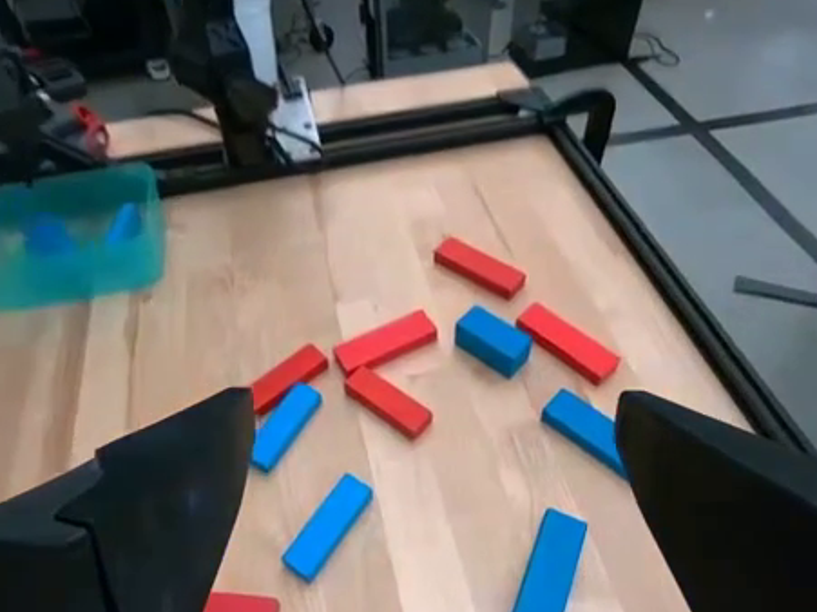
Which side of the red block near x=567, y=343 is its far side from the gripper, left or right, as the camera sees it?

right

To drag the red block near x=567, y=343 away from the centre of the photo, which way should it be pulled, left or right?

right

